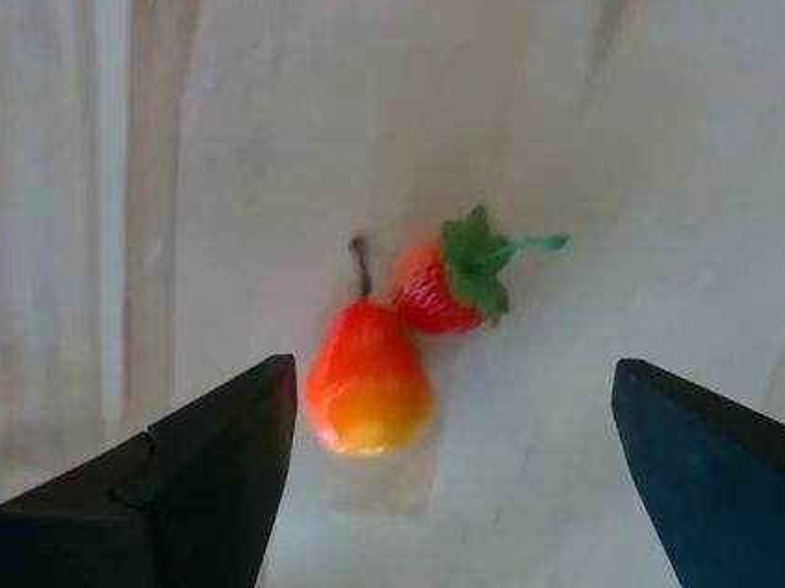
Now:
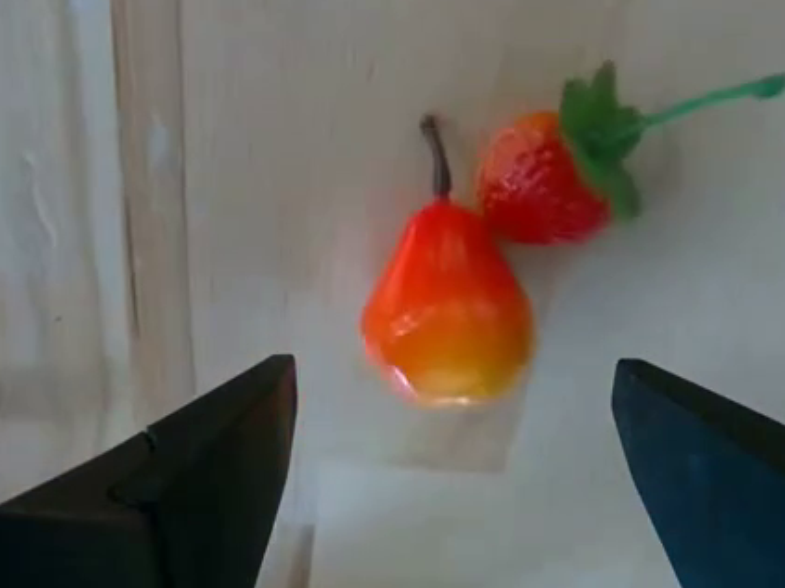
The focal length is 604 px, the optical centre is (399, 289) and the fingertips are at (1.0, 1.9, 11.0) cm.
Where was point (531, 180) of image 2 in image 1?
[426, 288]
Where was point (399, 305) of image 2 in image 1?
[330, 376]
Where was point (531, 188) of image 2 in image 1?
[425, 294]
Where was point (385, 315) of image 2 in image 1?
[319, 385]
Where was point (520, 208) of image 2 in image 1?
[418, 308]
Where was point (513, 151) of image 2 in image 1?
[411, 267]
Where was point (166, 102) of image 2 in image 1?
[161, 225]
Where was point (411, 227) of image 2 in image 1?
[340, 318]
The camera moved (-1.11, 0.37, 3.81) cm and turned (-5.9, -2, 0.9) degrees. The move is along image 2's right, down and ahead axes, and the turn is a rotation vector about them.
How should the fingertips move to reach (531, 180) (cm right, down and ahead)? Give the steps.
In image 1: (426, 288)
Lens distortion: small
With the camera's turn undone = (426, 288) rotated by (5.9, 2, -0.9) degrees = (447, 225)
Disparity in x = 447 − 531 = -84 px
Pixels from centre = 447 − 399 = 48 px
Depth = (focal length × move right − pixels from centre × move ahead) / disparity = (604 × (-1.11) − 48 × 3.81) / (-84) = (-670.44 − 182.88) / (-84) = -853.32 / (-84) = 10.2 cm
Right of the camera = (x − centre x) × depth / focal length = (531 − 399) × 10.2 / 604 = 2.2 cm
Down from the camera = (y − centre y) × depth / focal length = (180 − 289) × 10.2 / 604 = -1.8 cm
Offset = (right, down, depth) − fingertips = (2.2, -1.8, 10.2) − (1.0, 1.9, 11.0) = (1.2, -3.7, -0.8) cm
Between the fingers? no
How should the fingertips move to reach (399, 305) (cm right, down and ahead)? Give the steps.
In image 1: (330, 376)
Lens distortion: small
With the camera's turn undone = (330, 376) rotated by (5.9, 2, -0.9) degrees = (353, 314)
Disparity in x = 353 − 399 = -46 px
Pixels from centre = 353 − 399 = -46 px
Depth = (focal length × move right − pixels from centre × move ahead) / disparity = (604 × (-1.11) − (-46) × 3.81) / (-46) = (-670.44 − (-175.26)) / (-46) = -495.18 / (-46) = 10.8 cm
Right of the camera = (x − centre x) × depth / focal length = (399 − 399) × 10.8 / 604 = 0.0 cm
Down from the camera = (y − centre y) × depth / focal length = (305 − 289) × 10.8 / 604 = 0.3 cm
Offset = (right, down, depth) − fingertips = (0.0, 0.3, 10.8) − (1.0, 1.9, 11.0) = (-1.0, -1.6, -0.2) cm
Between the fingers? maybe
